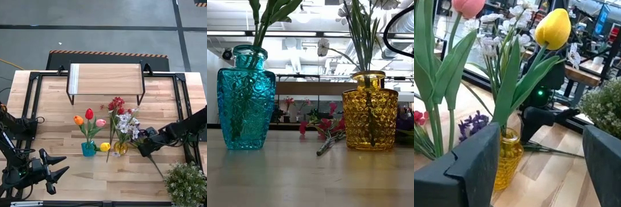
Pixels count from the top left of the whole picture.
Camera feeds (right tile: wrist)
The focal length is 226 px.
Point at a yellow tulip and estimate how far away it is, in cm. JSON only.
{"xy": [552, 28], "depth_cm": 21.3}
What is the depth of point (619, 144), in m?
0.083
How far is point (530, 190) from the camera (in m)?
0.427
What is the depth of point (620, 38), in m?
1.802
